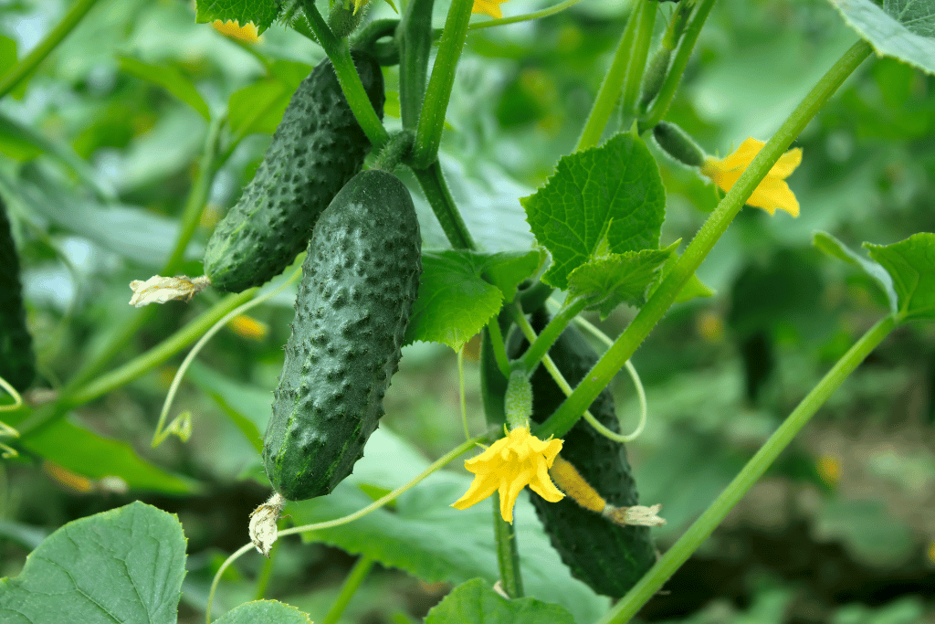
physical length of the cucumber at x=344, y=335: 9.8 centimetres
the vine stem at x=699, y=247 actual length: 16.1 centimetres
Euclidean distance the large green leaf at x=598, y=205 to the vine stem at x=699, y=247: 3.9 centimetres
